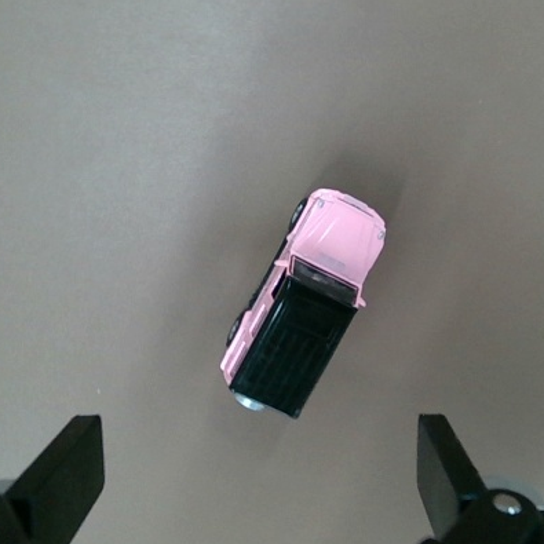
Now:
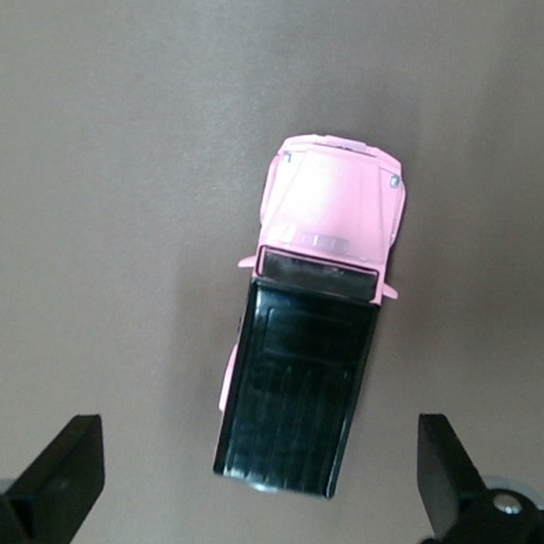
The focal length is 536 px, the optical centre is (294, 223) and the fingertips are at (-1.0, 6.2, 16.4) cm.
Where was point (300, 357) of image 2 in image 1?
[304, 329]
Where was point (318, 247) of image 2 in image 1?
[326, 264]
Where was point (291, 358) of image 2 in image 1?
[298, 329]
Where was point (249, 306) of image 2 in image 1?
[279, 289]
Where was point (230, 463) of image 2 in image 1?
[240, 385]
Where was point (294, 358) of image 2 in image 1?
[299, 329]
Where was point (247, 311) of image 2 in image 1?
[276, 291]
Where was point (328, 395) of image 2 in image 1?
[314, 356]
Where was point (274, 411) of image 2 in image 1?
[278, 358]
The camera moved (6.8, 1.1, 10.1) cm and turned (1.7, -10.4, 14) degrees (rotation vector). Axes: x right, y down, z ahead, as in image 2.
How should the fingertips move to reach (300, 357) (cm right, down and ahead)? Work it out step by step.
Same point in image 1: (304, 329)
Lens distortion: small
Without the rotation = (304, 329) rotated by (-1.7, 10.4, -14) degrees = (431, 330)
Shift in x = 431 - 300 = 131 px
Pixels from centre = 431 - 294 = 137 px
Depth = (focal length * move right - pixels from centre * move ahead) / shift = (536 * 6.8 - 137 * 10.1) / 131 = (3644.8 - 1383.7) / 131 = 2261.1 / 131 = 17.3 cm
Right of the camera = (x - centre x) * depth / focal length = (300 - 294) * 17.3 / 536 = 0.2 cm
Down from the camera = (y - centre y) * depth / focal length = (357 - 223) * 17.3 / 536 = 4.3 cm
Offset = (right, down, depth) - fingertips = (0.2, 4.3, 17.3) - (-1.0, 6.2, 16.4) = (1.2, -1.9, 0.9) cm
Between the fingers? maybe
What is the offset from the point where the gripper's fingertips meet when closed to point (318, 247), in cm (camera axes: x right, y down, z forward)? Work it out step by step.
Same point in image 1: (326, 264)
Lens distortion: small
Without the rotation = (326, 264) rotated by (-1.7, 10.4, -14) degrees = (436, 260)
Shift in x = 436 - 318 = 118 px
Pixels from centre = 436 - 294 = 142 px
Depth = (focal length * move right - pixels from centre * move ahead) / shift = (536 * 6.8 - 142 * 10.1) / 118 = (3644.8 - 1434.2) / 118 = 2210.6 / 118 = 18.7 cm
Right of the camera = (x - centre x) * depth / focal length = (318 - 294) * 18.7 / 536 = 0.8 cm
Down from the camera = (y - centre y) * depth / focal length = (247 - 223) * 18.7 / 536 = 0.8 cm
Offset = (right, down, depth) - fingertips = (0.8, 0.8, 18.7) - (-1.0, 6.2, 16.4) = (1.8, -5.4, 2.3) cm
Between the fingers? no
